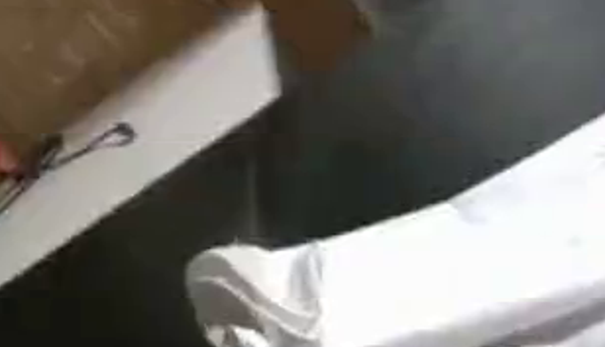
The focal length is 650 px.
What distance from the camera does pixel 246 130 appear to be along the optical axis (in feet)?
2.00

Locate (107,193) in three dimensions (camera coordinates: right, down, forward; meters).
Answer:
(-0.231, 0.023, 0.745)

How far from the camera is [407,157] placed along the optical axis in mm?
405

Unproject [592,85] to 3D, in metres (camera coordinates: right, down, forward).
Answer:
(0.147, -0.044, 0.353)

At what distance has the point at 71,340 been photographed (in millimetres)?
477

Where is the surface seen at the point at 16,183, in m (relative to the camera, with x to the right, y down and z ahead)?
(-0.508, 0.017, 1.107)

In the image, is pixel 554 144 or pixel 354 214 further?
pixel 354 214

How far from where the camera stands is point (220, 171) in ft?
1.86

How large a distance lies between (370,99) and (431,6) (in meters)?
0.12

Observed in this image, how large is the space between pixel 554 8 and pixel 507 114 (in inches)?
4.16

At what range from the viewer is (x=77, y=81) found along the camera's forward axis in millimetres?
1339

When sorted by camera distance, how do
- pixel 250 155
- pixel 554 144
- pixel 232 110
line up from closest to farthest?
1. pixel 554 144
2. pixel 250 155
3. pixel 232 110

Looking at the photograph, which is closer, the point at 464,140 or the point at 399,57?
the point at 464,140

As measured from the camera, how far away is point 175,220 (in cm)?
54.0

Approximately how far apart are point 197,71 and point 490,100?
0.61 meters

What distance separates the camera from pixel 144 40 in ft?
4.29

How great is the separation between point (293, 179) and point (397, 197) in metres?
0.11

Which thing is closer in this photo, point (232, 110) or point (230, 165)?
point (230, 165)

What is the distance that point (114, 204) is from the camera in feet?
2.28

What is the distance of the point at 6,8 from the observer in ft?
4.17

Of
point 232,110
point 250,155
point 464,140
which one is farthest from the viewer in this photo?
point 232,110

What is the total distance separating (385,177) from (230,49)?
0.56m

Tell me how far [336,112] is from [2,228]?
25.76 inches
